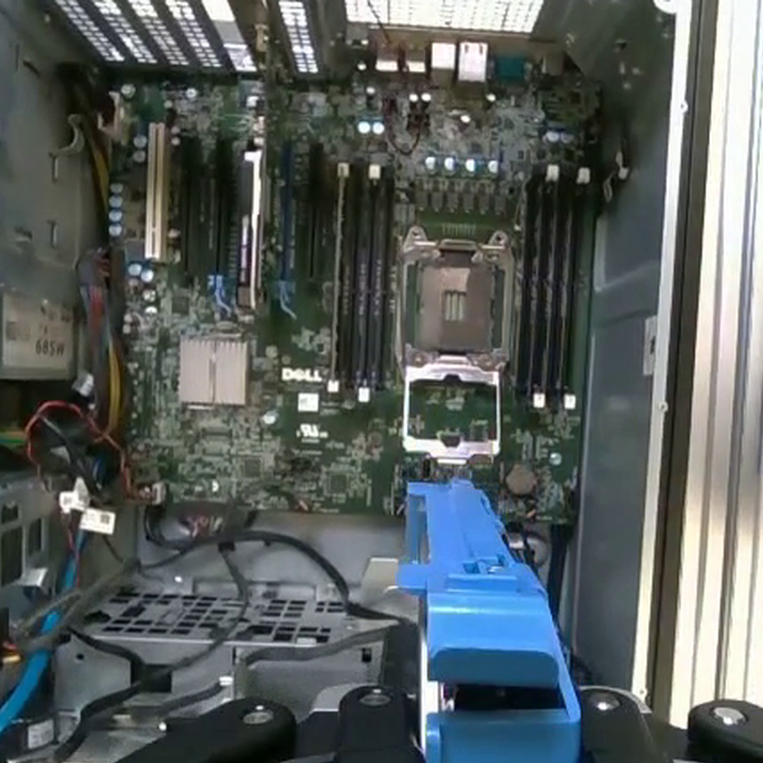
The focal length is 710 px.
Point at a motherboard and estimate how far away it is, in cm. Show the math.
Position in the image: (356, 259)
Opposite edges: (127, 298), (588, 298)
Span in the image = 588 - 127 = 461 px
Physical span ~ 31.2 cm
Distance = focal length * physical span / span in the image = 710 * 31.2 / 461 = 48.1 cm
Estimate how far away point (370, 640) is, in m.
0.41
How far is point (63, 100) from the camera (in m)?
0.41
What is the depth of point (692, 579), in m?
0.53
